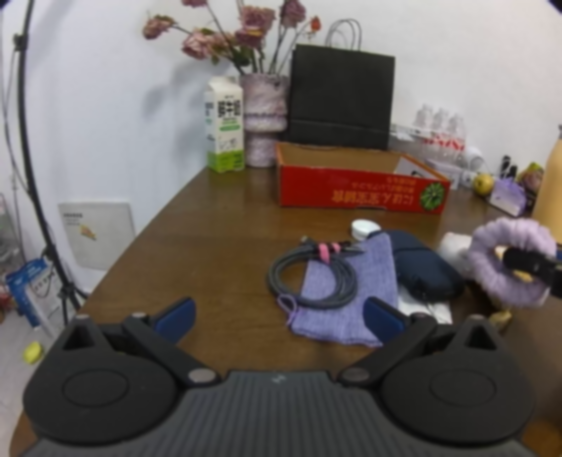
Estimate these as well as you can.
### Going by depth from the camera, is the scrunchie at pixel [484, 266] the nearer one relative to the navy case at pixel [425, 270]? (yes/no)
Yes.

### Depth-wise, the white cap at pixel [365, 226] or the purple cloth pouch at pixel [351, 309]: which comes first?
The purple cloth pouch.

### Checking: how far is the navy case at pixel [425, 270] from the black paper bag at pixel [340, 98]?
494 mm.

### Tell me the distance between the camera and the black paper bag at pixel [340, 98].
562 mm.

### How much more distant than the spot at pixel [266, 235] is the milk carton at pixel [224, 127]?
206 mm.

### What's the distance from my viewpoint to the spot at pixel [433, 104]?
631 mm.

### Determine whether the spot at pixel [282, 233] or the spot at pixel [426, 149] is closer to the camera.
The spot at pixel [282, 233].

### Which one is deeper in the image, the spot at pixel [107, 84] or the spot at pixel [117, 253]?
The spot at pixel [117, 253].

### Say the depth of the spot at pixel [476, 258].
182 mm.

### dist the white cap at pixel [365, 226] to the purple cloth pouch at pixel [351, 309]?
155 mm.

